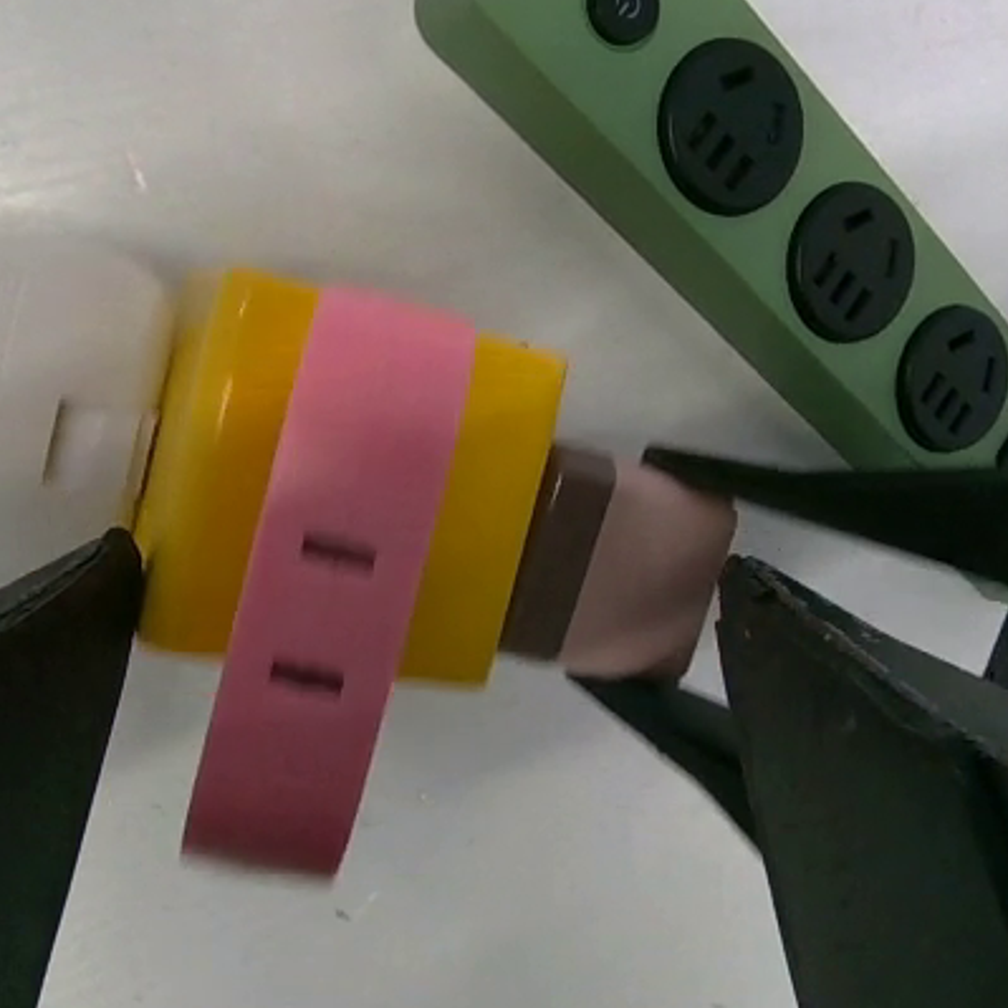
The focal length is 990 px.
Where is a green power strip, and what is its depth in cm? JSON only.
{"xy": [579, 8], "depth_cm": 19.5}
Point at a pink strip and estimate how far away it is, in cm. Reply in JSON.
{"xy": [382, 385], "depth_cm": 13.0}
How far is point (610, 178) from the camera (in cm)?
21.6
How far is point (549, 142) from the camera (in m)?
0.218
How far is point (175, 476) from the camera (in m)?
0.146
